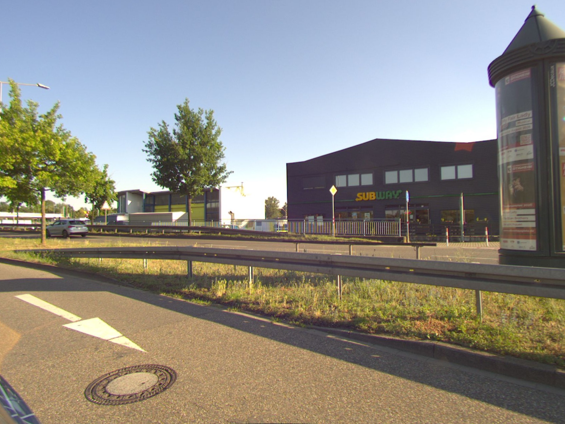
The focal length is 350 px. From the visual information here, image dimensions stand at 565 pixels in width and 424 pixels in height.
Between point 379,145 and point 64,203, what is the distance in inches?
939

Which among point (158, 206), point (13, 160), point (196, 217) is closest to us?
point (13, 160)

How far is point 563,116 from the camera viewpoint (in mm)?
6437

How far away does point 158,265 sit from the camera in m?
10.4

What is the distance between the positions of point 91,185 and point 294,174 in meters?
19.0

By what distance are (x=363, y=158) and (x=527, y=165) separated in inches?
979

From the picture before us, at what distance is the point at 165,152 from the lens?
1008 inches

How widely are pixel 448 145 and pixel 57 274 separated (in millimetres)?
27418

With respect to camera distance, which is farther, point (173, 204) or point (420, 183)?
point (173, 204)

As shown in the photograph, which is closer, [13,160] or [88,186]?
[13,160]

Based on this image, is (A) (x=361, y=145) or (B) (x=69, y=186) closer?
(B) (x=69, y=186)

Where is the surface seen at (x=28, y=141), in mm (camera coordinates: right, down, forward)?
(-11492, -3068, 15735)

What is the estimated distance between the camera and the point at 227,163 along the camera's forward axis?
2711 centimetres

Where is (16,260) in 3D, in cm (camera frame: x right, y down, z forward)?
(-951, 168, 1246)

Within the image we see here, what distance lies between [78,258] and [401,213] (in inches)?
1221

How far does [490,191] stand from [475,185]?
1062mm

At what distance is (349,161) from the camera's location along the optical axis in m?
31.8

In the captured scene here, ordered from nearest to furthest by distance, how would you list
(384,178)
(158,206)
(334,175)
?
1. (384,178)
2. (334,175)
3. (158,206)

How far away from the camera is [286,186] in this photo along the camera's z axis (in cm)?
3449

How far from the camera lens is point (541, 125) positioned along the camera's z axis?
6600 millimetres

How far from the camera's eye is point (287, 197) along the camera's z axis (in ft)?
113

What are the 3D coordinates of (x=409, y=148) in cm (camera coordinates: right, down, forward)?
(1054, -508, 2932)

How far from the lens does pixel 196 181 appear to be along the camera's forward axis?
1021 inches
